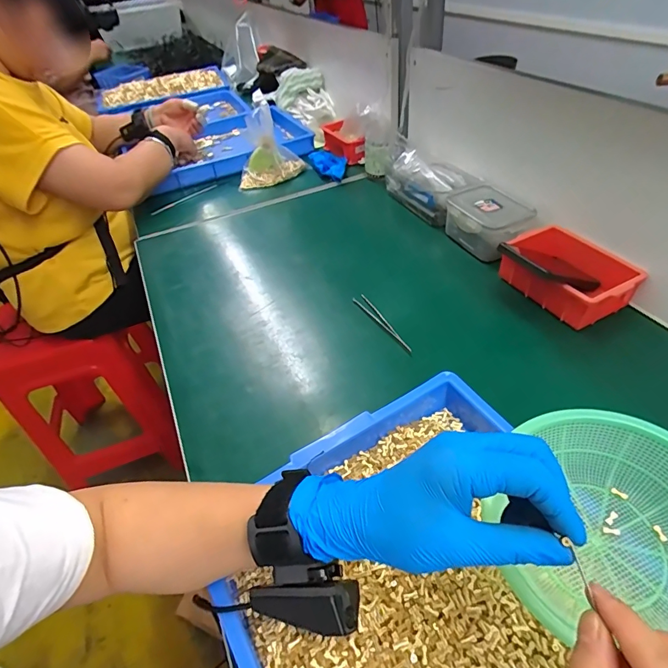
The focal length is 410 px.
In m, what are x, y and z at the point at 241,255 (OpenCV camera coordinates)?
(-0.160, -0.135, 0.714)

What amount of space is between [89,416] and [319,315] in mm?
1358

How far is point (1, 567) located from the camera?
0.734ft

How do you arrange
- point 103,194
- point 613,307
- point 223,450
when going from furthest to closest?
point 103,194
point 613,307
point 223,450

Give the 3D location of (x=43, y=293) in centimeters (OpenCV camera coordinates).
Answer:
(-61.7, -8.6, 87.7)

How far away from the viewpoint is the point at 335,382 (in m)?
0.497

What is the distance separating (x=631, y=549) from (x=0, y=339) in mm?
1261

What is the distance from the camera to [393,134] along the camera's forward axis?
0.792 meters

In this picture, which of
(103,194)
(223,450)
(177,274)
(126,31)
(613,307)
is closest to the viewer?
(223,450)

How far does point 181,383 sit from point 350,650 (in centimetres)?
34.3

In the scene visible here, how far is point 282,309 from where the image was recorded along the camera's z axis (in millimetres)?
604

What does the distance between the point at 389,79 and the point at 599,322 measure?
24.33 inches

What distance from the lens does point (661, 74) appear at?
141.9cm

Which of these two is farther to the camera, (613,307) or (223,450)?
(613,307)

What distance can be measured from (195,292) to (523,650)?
0.585m

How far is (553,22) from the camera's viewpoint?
1371 mm

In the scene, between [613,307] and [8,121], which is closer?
[613,307]

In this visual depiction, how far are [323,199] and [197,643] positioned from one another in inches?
43.22

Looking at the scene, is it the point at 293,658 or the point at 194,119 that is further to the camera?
the point at 194,119

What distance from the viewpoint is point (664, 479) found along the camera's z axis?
1.023 feet

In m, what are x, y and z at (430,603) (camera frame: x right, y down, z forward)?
(0.069, 0.194, 0.297)

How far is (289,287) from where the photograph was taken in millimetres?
641

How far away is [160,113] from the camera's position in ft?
3.319
